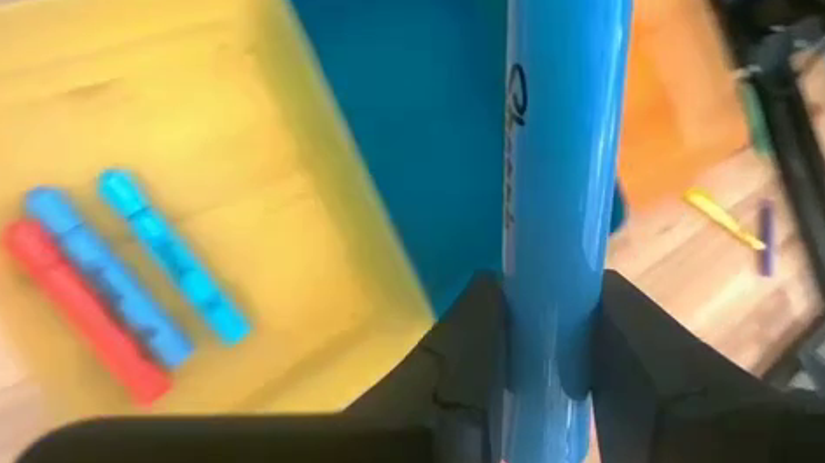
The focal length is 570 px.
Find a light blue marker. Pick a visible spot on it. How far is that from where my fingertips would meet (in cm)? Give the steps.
Where the fingertips would meet: pixel (536, 297), depth ≈ 10.9 cm
Light blue marker: pixel (124, 196), depth ≈ 32.1 cm
Ahead = object depth - fingertip depth = 32.1 - 10.9 = 21.2 cm
Right of the fingertips ≈ -21.5 cm
Down from the fingertips ≈ -2.2 cm
Straight-line distance = √(ahead² + right² + down²) = √(21.2² + (-21.5)² + (-2.2)²) = 30.3 cm
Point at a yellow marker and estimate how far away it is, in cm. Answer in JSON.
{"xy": [694, 196], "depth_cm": 58.6}
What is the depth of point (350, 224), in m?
0.397
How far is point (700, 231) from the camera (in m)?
0.589
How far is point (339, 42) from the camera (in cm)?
40.5
